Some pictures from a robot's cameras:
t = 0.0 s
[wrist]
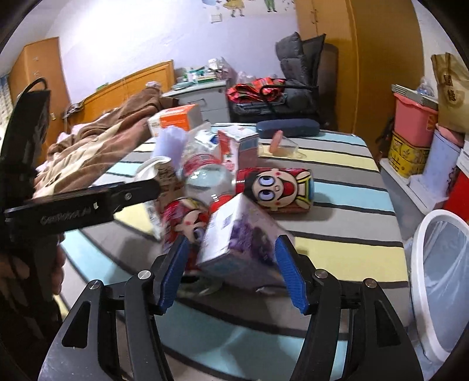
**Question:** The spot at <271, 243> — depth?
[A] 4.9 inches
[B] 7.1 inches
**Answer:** [A] 4.9 inches

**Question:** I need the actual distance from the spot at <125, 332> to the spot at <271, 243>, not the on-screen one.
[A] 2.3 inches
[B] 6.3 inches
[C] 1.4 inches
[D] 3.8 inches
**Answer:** [B] 6.3 inches

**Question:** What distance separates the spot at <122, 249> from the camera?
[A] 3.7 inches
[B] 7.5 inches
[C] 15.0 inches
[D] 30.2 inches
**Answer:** [B] 7.5 inches

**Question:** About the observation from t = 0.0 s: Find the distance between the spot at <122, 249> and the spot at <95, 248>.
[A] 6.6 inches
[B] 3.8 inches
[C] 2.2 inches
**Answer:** [C] 2.2 inches

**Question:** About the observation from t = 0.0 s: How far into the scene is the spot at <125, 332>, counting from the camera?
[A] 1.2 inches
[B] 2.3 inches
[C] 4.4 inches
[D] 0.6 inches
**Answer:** [C] 4.4 inches

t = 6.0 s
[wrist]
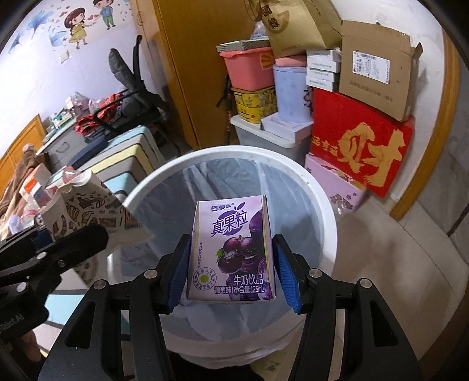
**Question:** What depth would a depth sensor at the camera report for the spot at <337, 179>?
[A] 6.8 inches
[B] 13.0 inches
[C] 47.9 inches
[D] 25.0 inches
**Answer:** [D] 25.0 inches

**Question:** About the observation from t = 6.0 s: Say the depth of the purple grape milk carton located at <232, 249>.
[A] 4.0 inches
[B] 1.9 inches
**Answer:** [A] 4.0 inches

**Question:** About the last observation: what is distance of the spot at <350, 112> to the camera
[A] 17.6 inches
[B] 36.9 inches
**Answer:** [A] 17.6 inches

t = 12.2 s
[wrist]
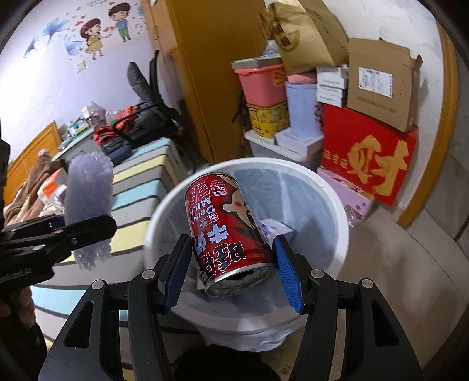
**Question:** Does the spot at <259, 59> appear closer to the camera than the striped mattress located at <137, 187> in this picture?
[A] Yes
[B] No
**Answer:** [B] No

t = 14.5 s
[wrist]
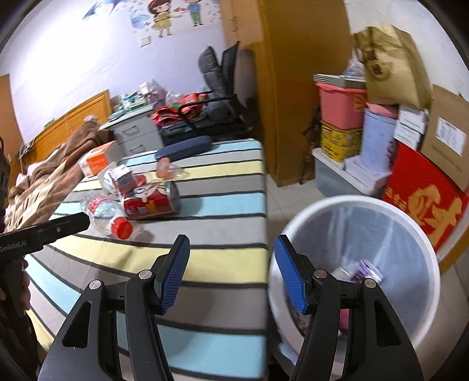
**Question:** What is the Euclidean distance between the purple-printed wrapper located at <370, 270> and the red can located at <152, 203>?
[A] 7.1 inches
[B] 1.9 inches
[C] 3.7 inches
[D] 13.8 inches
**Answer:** [D] 13.8 inches

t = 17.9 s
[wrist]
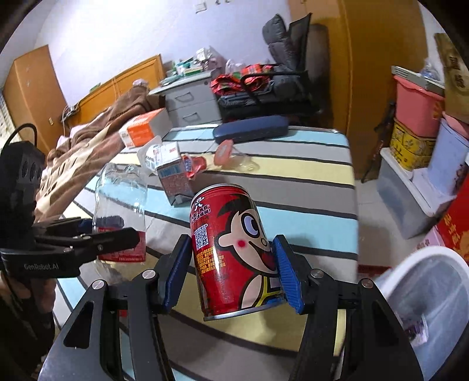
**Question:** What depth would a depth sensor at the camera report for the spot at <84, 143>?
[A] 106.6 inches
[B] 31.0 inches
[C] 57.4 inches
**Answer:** [B] 31.0 inches

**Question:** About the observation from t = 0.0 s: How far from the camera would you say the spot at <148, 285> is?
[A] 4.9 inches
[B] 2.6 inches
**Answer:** [B] 2.6 inches

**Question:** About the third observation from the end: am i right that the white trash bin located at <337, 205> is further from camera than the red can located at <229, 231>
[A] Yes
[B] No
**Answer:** [A] Yes

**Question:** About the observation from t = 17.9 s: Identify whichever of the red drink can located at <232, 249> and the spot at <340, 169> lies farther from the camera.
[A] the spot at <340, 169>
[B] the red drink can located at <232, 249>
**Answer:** [A] the spot at <340, 169>

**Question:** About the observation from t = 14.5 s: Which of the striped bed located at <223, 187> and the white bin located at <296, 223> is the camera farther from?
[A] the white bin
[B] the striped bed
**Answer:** [B] the striped bed

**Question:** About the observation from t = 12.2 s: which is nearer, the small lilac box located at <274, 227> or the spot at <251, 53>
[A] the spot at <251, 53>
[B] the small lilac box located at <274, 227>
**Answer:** [B] the small lilac box located at <274, 227>

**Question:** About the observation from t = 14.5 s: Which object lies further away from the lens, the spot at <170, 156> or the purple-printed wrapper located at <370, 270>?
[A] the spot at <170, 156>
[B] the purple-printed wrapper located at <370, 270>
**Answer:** [A] the spot at <170, 156>

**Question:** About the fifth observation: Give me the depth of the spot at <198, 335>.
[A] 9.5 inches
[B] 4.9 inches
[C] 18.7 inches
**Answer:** [B] 4.9 inches

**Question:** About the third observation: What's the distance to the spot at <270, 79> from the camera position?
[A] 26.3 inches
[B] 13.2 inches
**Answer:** [A] 26.3 inches

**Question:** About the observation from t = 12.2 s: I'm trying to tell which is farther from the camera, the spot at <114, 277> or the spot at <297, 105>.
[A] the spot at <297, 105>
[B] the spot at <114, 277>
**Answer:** [A] the spot at <297, 105>

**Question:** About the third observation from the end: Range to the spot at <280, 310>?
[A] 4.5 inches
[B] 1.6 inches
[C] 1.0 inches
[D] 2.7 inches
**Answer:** [A] 4.5 inches

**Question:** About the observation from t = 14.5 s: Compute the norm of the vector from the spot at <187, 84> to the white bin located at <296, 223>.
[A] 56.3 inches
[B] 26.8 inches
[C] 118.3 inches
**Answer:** [A] 56.3 inches

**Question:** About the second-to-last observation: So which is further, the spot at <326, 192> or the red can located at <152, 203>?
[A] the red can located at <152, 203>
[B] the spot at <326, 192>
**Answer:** [B] the spot at <326, 192>

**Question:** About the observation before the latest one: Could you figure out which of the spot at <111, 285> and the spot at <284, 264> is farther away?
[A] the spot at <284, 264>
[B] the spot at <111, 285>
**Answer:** [A] the spot at <284, 264>

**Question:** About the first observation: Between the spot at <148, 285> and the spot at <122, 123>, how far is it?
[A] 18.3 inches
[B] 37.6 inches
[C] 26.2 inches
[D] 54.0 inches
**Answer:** [B] 37.6 inches

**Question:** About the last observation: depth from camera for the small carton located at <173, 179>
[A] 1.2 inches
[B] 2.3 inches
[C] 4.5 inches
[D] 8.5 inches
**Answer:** [D] 8.5 inches

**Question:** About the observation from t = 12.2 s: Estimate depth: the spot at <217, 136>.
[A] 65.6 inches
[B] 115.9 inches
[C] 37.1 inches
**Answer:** [C] 37.1 inches

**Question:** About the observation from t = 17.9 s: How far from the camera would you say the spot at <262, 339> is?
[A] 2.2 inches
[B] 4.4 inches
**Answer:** [B] 4.4 inches

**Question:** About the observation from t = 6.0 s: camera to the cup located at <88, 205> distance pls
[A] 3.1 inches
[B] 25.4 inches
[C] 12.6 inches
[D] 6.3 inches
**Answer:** [A] 3.1 inches

